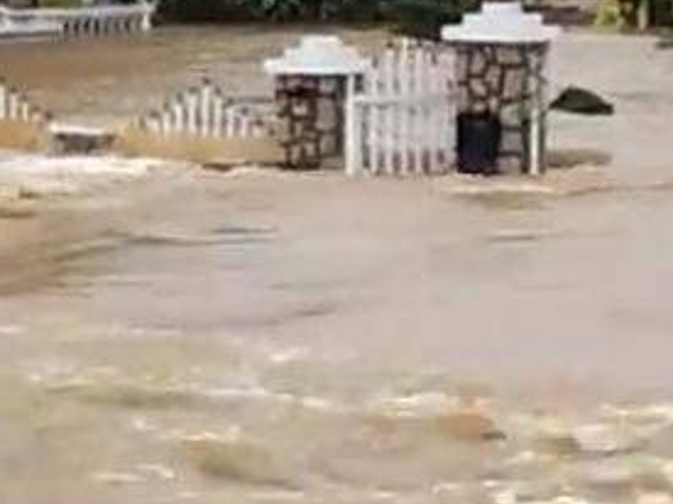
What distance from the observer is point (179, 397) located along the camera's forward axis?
11579 mm

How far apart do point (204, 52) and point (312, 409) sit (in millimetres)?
21060

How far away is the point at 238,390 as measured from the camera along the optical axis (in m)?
11.7

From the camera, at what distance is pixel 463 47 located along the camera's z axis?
1878cm

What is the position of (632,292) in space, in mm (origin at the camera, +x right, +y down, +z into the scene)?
(1437, 196, 13939)

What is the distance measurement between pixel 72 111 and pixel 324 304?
1098cm

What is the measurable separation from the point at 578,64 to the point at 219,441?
20.8m

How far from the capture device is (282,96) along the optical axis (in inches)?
741

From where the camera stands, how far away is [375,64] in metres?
18.9

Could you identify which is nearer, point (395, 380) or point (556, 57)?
point (395, 380)

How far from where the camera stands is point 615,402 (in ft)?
37.3

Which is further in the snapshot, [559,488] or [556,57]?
[556,57]

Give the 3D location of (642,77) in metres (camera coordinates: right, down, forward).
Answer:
(3.13, -1.80, 29.42)

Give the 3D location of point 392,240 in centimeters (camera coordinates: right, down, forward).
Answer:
(31, -6, 1562)

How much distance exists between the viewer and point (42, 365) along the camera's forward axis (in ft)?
39.9

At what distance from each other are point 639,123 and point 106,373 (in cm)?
1232

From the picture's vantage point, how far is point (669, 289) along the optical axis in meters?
14.0

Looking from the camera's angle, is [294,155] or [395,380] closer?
[395,380]

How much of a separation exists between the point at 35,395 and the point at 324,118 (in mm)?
7444

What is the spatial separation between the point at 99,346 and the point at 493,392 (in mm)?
1987

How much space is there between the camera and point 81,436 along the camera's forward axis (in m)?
11.0

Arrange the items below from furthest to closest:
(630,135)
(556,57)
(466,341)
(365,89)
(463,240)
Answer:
(556,57), (630,135), (365,89), (463,240), (466,341)

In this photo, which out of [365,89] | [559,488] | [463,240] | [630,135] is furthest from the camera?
[630,135]
